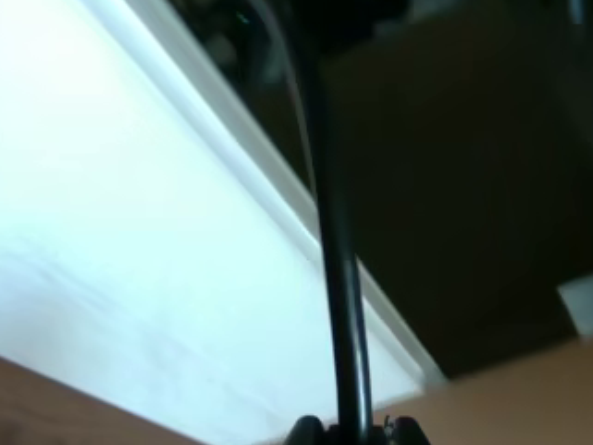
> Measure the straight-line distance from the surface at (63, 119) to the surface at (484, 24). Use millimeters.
1041 millimeters
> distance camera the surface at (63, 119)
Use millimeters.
443 millimeters
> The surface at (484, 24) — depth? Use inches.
49.1 inches
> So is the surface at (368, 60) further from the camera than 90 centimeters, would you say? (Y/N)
Y
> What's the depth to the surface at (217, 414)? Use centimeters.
89.0 centimeters
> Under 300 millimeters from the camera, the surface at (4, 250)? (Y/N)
N
